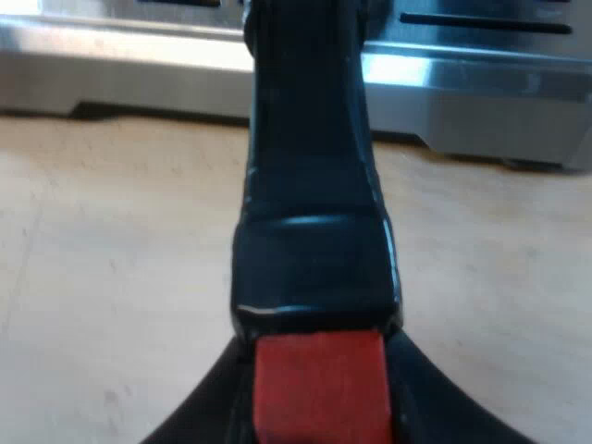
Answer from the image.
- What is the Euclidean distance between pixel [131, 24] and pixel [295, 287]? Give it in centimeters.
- 19.2 centimeters
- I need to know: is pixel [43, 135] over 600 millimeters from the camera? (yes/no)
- No
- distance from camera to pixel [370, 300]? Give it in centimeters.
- 8.3 centimeters
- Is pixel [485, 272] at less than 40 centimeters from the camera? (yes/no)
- Yes
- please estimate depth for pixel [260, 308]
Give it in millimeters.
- 84 millimeters
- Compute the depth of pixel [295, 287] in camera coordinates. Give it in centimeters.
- 8.5 centimeters
